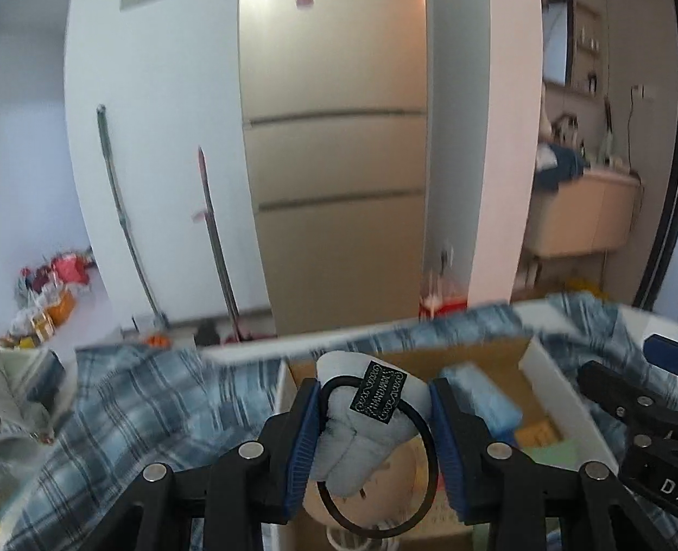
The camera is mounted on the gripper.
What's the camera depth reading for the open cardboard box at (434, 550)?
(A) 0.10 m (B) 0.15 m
(B)
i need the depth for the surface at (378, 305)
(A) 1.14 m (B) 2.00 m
(A)
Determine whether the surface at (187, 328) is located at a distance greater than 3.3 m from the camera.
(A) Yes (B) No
(B)
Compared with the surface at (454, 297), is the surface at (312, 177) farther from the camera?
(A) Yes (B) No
(B)
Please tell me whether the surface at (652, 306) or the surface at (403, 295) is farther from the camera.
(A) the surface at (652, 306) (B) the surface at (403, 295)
(A)
